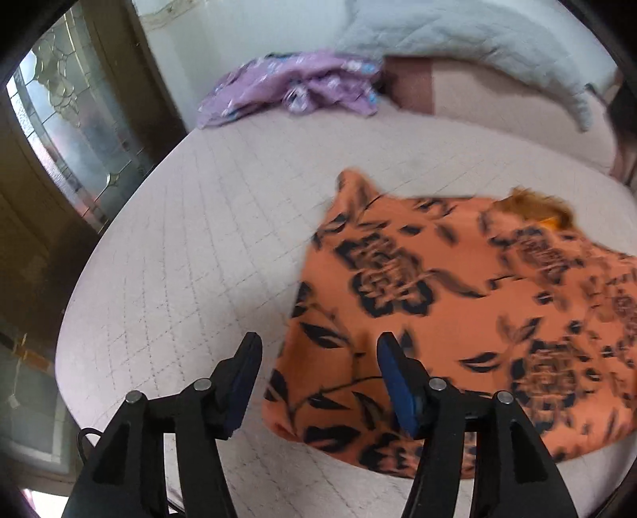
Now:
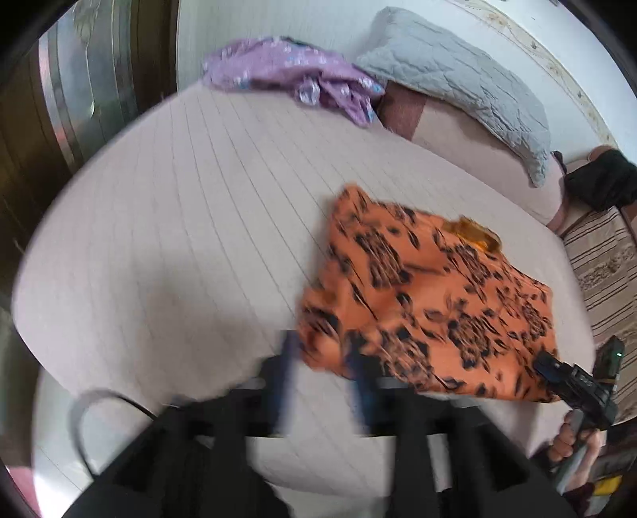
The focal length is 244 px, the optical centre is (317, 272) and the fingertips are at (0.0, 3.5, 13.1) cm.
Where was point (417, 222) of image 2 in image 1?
[449, 211]
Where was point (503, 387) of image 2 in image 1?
[592, 438]
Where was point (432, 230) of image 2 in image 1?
[474, 217]
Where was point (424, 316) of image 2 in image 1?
[465, 365]
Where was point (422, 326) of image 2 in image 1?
[460, 385]
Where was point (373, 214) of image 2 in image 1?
[379, 211]
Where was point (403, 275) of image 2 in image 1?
[425, 292]
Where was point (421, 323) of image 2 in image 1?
[460, 380]
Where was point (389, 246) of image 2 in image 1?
[401, 251]
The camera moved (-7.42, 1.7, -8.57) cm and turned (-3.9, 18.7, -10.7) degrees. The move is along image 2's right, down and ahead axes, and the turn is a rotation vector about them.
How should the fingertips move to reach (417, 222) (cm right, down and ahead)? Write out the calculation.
Same point in image 1: (449, 211)
Lens distortion: too large to triangulate
Estimated depth ≈ 31.5 cm
Right of the camera ≈ 13.8 cm
Down from the camera ≈ -7.0 cm
Offset = (right, down, depth) - fingertips = (13.8, -7.0, 31.5) - (0.0, 3.5, 13.1) = (13.8, -10.5, 18.4) cm
Is that point where the fingertips would close? no
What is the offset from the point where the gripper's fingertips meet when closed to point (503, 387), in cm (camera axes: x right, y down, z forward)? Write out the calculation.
Same point in image 1: (592, 438)
Lens distortion: too large to triangulate
Estimated depth ≈ 20.2 cm
Right of the camera ≈ 22.1 cm
Down from the camera ≈ 13.5 cm
Offset = (right, down, depth) - fingertips = (22.1, 13.5, 20.2) - (0.0, 3.5, 13.1) = (22.1, 10.0, 7.1) cm
Is that point where the fingertips would close? no
